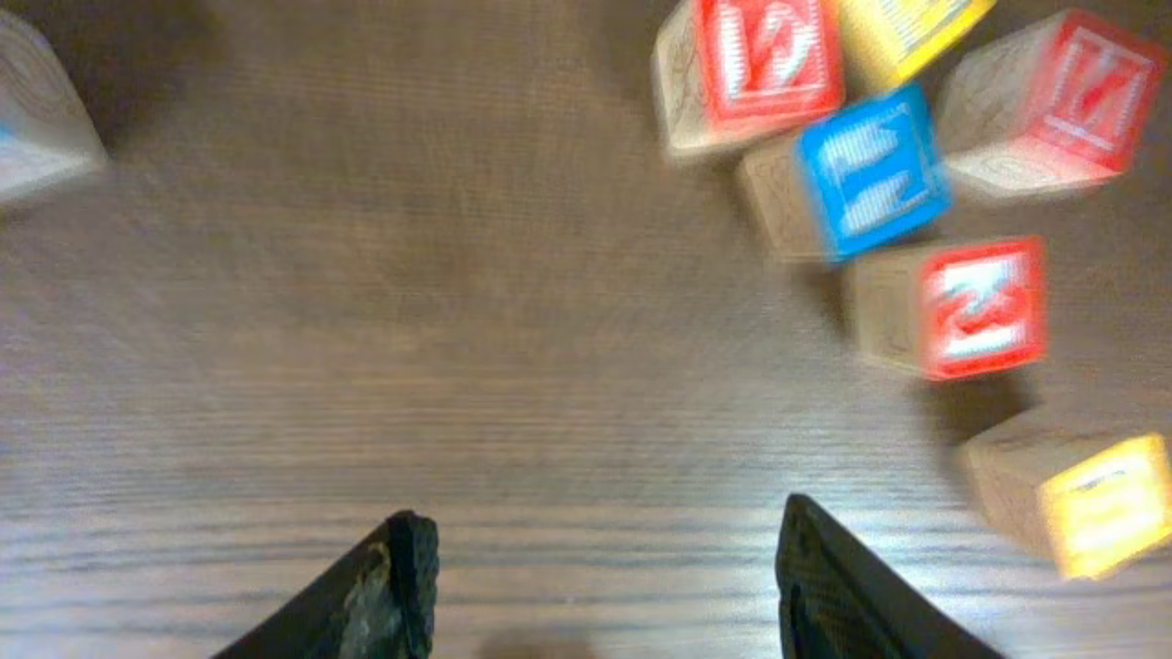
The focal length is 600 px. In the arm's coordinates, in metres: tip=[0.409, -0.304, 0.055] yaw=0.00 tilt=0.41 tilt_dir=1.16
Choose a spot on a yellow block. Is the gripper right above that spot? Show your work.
Yellow block: pixel (1108, 496)
Going straight down, the gripper lands at: (542, 438)
Error right in the picture ≈ 0.143 m
Error up in the picture ≈ -0.013 m
Picture right, in the arm's axes = (cos(yaw), sin(yaw)) = (cos(0.00), sin(0.00)) = (1.000, 0.000)
Picture up, in the arm's axes = (-sin(yaw), cos(yaw)) = (0.000, 1.000)
Move = error right × picture right + error up × picture up = 0.143 × (1.000, 0.000) + (-0.013) × (0.000, 1.000) = (0.143, -0.013) m
New position = tip + move = (0.409, -0.304) + (0.143, -0.013) = (0.552, -0.317) m
Distance to move = √(0.143² + (-0.013)²) = 0.144 m
Lined up (within 0.02 m)? 0.144 ≥ 0.02, so no
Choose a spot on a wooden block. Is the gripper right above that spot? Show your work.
Wooden block: pixel (945, 299)
Going straight down, the gripper lands at: (542, 438)
Error right in the picture ≈ 0.091 m
Error up in the picture ≈ 0.038 m
Picture right, in the arm's axes = (cos(yaw), sin(yaw)) = (cos(0.00), sin(0.00)) = (1.000, 0.000)
Picture up, in the arm's axes = (-sin(yaw), cos(yaw)) = (0.000, 1.000)
Move = error right × picture right + error up × picture up = 0.091 × (1.000, 0.000) + 0.038 × (0.000, 1.000) = (0.091, 0.038) m
New position = tip + move = (0.409, -0.304) + (0.091, 0.038) = (0.500, -0.266) m
Distance to move = √(0.091² + 0.038²) = 0.099 m
Lined up (within 0.02 m)? 0.099 ≥ 0.02, so no
